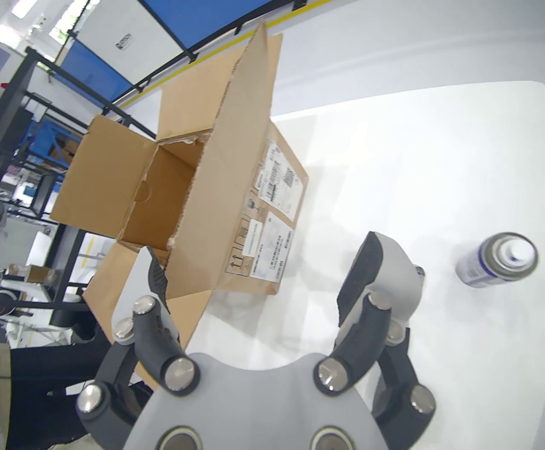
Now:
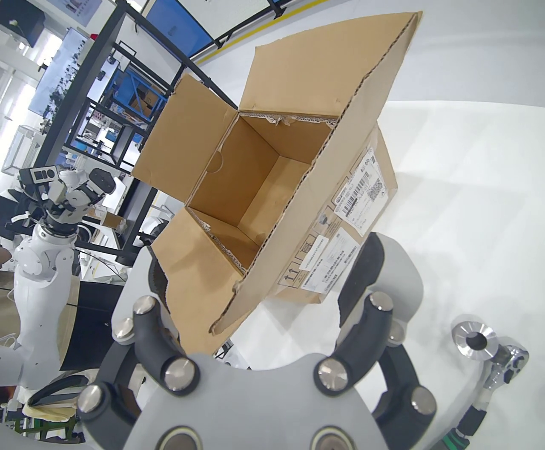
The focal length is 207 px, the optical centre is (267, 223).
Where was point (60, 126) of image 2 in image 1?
out of view
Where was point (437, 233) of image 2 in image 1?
[340, 203]
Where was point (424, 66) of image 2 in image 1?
[324, 89]
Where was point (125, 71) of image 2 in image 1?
[41, 122]
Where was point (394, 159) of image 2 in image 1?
[300, 156]
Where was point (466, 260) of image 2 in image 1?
[364, 217]
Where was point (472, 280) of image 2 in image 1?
[373, 230]
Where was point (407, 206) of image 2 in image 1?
[316, 189]
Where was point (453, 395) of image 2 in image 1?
hidden
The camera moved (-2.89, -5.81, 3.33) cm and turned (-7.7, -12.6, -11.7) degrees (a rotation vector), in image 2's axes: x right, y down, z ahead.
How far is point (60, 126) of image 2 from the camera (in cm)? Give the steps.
Match in image 1: out of view, so can't triangulate
Estimated depth ~ 54.5 cm
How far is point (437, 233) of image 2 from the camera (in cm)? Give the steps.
Match in image 1: (340, 203)
Lens distortion: too large to triangulate
Estimated depth ~ 28.0 cm
